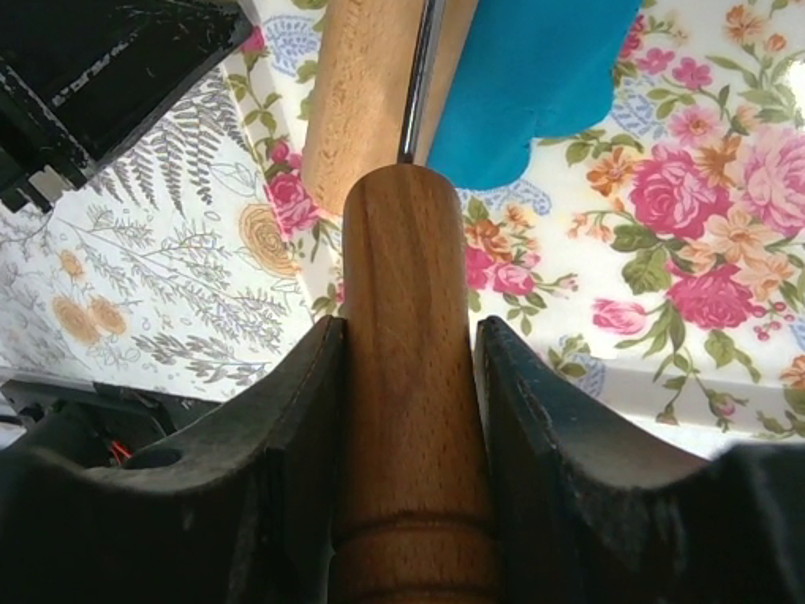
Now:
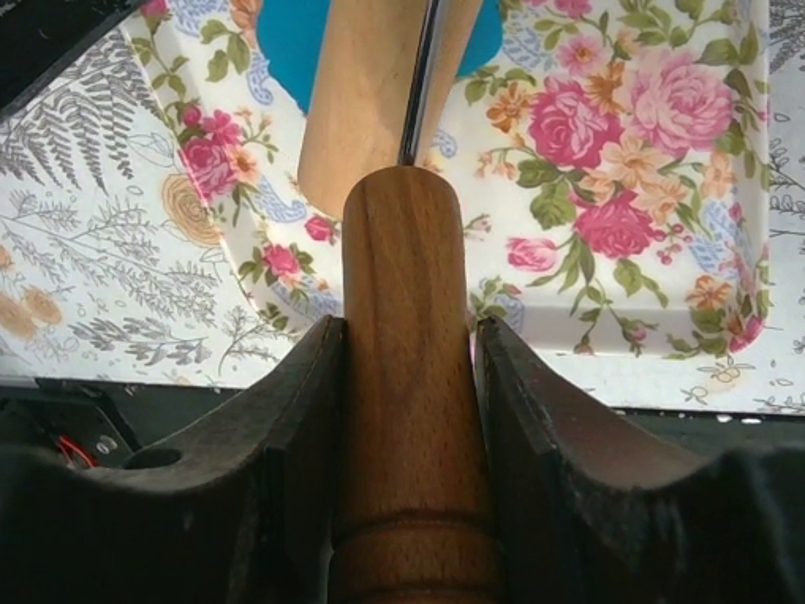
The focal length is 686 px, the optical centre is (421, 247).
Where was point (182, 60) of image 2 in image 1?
[275, 97]
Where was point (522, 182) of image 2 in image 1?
[617, 246]
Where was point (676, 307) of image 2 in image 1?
[768, 384]
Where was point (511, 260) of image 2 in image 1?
[596, 320]
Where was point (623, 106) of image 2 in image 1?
[735, 181]
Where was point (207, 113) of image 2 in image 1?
[295, 149]
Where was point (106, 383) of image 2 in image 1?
[163, 395]
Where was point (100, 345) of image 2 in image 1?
[161, 358]
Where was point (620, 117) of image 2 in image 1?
[730, 191]
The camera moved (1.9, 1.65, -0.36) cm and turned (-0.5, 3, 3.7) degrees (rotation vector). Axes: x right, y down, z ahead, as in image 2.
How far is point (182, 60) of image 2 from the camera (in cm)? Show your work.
Match in image 1: (275, 97)
Lens distortion: small
Corrected for the turn = (275, 97) rotated by (0.5, -3, -3.7) degrees = (227, 100)
Disparity in x = 227 - 182 = 45 px
Pixels from centre = 227 - 421 = -194 px
Depth = (focal length · move right - pixels from centre · move ahead) / disparity = (686 · 1.9 - (-194) · (-0.36)) / 45 = (1303.4 - 69.84) / 45 = 1233.56 / 45 = 27.4 cm
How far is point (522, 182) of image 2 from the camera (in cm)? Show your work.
Match in image 1: (617, 246)
Lens distortion: small
Corrected for the turn = (617, 246) rotated by (0.5, -3, -3.7) degrees = (578, 229)
Disparity in x = 578 - 522 = 56 px
Pixels from centre = 578 - 421 = 157 px
Depth = (focal length · move right - pixels from centre · move ahead) / disparity = (686 · 1.9 - 157 · (-0.36)) / 56 = (1303.4 - (-56.52)) / 56 = 1359.92 / 56 = 24.3 cm
